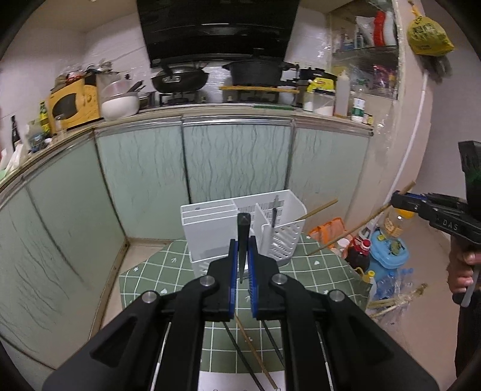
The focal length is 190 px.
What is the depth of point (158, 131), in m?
0.672
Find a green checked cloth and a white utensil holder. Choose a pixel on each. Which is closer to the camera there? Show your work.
Green checked cloth: pixel (168, 271), depth ≈ 42.3 cm
White utensil holder: pixel (207, 235), depth ≈ 33.6 cm
Comparison: 33.6 < 42.3
Closer to the camera: white utensil holder
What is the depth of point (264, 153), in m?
0.766
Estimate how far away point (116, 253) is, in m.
0.856
